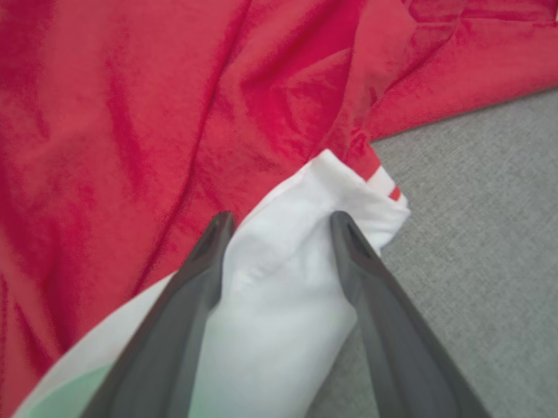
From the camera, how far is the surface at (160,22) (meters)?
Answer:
0.114 m.
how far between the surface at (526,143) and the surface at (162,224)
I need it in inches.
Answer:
5.8 in.
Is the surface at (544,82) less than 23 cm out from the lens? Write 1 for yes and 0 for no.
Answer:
1
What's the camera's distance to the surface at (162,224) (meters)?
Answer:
0.099 m.
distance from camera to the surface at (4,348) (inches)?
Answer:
3.6 in.
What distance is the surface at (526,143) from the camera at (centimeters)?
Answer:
11.2 cm.
